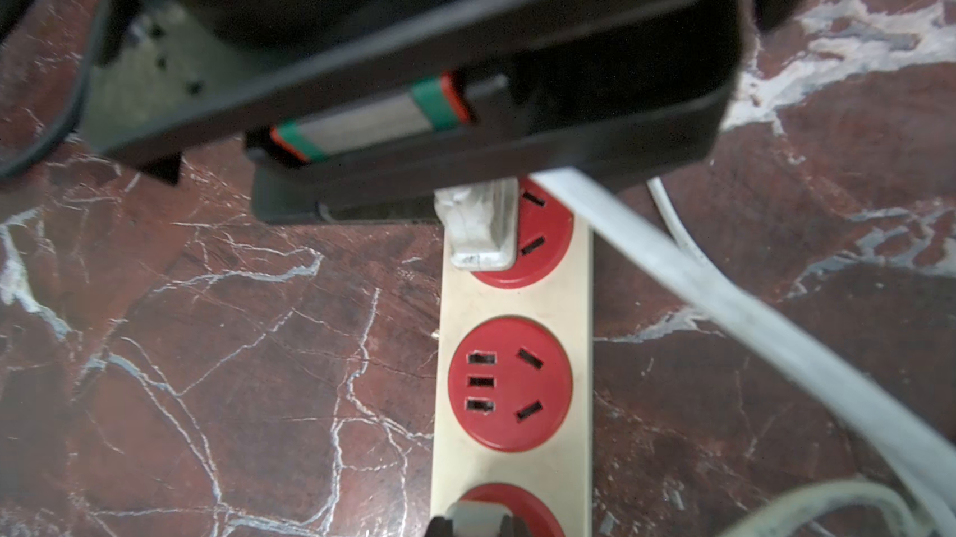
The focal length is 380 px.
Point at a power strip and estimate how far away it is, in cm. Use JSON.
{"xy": [550, 469], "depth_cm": 10.8}
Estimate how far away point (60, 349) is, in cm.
19.5
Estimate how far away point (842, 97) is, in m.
0.130
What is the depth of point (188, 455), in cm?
16.9
